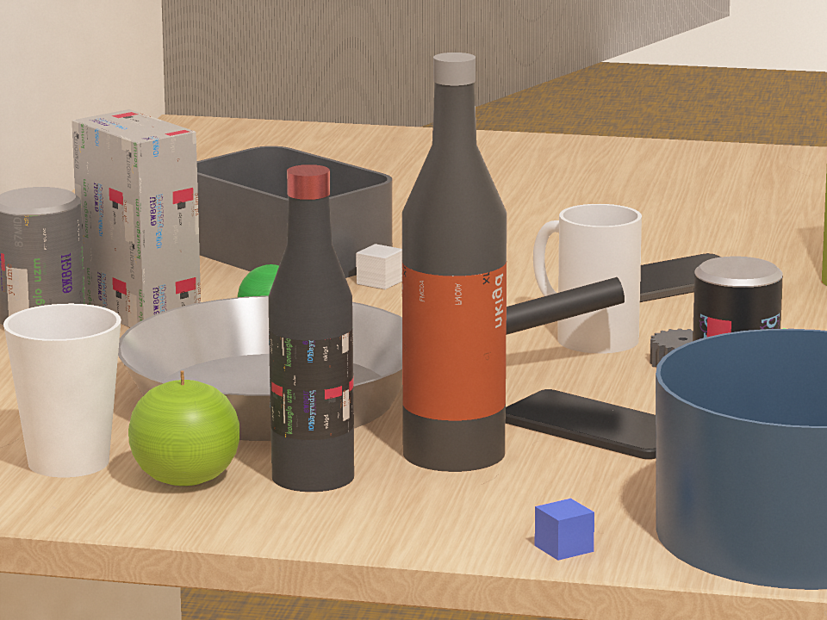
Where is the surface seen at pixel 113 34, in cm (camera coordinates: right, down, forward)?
(-30.7, -28.2, 286.8)

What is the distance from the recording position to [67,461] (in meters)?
2.038

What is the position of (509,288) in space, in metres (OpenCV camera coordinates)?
(0.084, -0.019, 2.466)

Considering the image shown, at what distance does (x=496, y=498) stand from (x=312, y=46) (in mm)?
3753

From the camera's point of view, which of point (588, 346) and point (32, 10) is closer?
point (588, 346)

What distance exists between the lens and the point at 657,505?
1.929 metres

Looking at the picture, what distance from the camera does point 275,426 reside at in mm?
2015

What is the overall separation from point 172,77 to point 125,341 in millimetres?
3184

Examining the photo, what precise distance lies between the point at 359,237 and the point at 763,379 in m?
0.584

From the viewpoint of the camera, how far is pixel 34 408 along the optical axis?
2.025 metres

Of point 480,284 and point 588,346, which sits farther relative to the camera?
point 588,346

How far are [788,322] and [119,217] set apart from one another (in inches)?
22.45

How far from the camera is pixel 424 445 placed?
2053 mm

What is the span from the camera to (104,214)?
236.0cm

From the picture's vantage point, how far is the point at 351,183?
2.567 m

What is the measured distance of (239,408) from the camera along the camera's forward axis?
2088 mm

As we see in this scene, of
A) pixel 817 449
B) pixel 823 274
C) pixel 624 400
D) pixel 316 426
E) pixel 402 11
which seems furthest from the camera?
pixel 402 11
